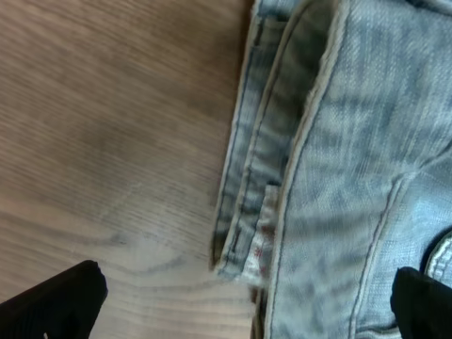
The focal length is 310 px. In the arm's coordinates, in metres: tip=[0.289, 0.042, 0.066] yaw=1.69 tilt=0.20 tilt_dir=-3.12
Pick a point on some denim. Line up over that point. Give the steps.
Denim: pixel (408, 193)
Going straight down, the gripper lands at: (244, 196)
Offset right in the image ≈ 0.092 m
Offset up in the image ≈ 0.001 m
Image right, in the arm's axes = (cos(yaw), sin(yaw)) = (cos(1.69), sin(1.69)) = (-0.119, 0.993)
Image up, in the arm's axes = (-sin(yaw), cos(yaw)) = (-0.993, -0.119)
Move = offset right × image right + offset up × image up = 0.092 × (-0.119, 0.993) + 0.001 × (-0.993, -0.119) = (-0.012, 0.091) m
Goal = tip + move = (0.289, 0.042) + (-0.012, 0.091) = (0.277, 0.133) m
Distance to move = √((-0.012)² + 0.091²) = 0.092 m
Lined up to begin with (within 0.02 m)? 0.092 ≥ 0.02, so no
